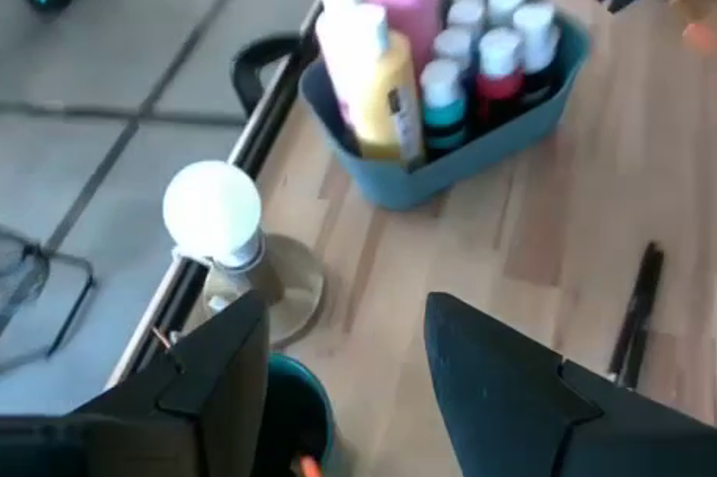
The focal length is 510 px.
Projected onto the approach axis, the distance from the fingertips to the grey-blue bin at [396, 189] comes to 286 mm.
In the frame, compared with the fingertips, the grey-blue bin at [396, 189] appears higher.
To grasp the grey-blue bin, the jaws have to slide right.
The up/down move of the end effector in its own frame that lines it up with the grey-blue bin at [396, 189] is 46 mm down.
